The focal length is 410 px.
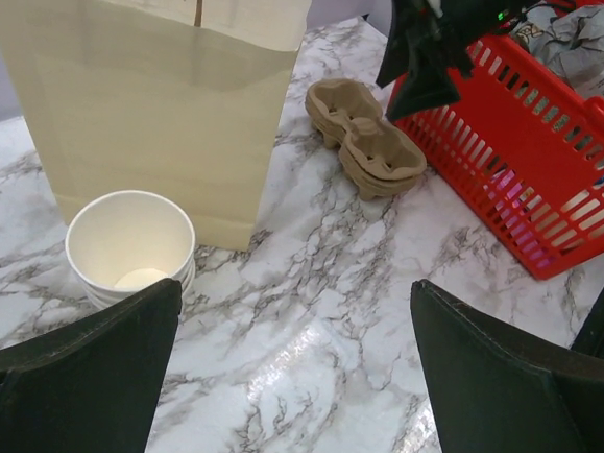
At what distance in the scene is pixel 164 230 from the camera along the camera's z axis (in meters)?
0.348

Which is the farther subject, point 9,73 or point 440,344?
point 9,73

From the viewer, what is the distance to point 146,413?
12.0 cm

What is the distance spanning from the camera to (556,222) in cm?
53.1

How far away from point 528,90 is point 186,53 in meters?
0.404

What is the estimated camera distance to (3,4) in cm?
27.8

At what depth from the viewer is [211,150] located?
37.4cm

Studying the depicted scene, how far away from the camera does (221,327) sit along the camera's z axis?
0.445m

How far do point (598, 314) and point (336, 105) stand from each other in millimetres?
506

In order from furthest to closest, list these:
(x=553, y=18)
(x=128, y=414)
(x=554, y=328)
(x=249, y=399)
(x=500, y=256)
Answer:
1. (x=553, y=18)
2. (x=500, y=256)
3. (x=554, y=328)
4. (x=249, y=399)
5. (x=128, y=414)

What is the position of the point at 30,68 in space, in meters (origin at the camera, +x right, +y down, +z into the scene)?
(-0.205, -0.119, 0.314)

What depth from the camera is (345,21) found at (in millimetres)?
903

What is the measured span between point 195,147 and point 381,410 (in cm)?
33.0

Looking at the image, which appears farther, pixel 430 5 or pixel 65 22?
pixel 430 5

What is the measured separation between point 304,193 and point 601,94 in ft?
1.452

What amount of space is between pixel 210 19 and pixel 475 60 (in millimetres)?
388

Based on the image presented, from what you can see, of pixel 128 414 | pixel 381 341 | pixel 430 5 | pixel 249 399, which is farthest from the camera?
pixel 381 341

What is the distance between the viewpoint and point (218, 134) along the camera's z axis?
1.175 feet

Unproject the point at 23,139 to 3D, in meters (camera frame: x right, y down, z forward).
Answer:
(-0.356, -0.111, 0.529)

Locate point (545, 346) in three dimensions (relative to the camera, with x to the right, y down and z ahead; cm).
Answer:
(5.2, 2.6, 8.5)

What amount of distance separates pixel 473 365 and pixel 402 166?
52.7 cm

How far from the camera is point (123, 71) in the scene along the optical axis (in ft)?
1.029
